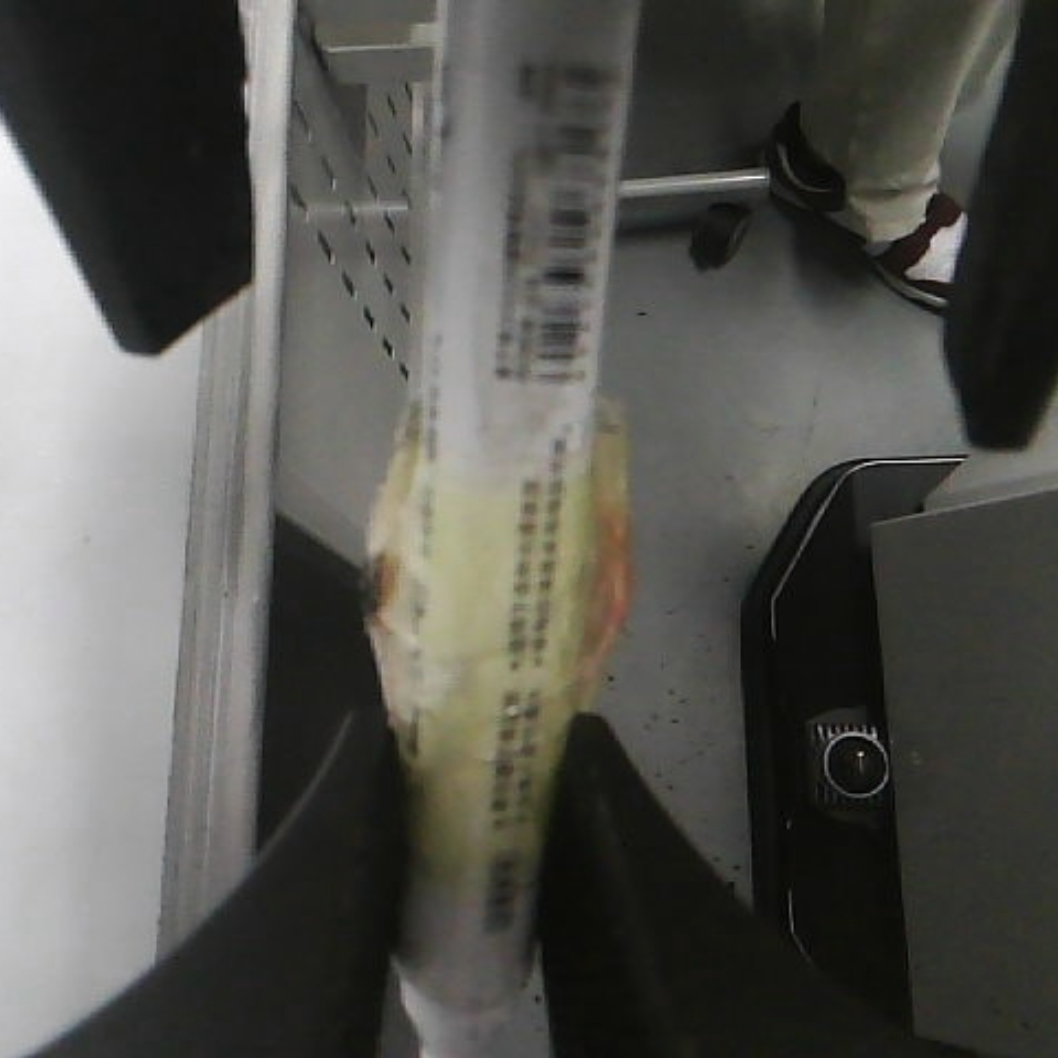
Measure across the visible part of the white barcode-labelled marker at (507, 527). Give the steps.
Physical size ~ 2.6 cm
Edge pixels: (370, 525), (626, 530)
Apparent size = sqrt((626 - 370)**2 + (530 - 525)**2) = 256 px
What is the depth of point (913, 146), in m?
0.90
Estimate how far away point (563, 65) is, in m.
0.08
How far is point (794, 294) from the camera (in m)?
1.12
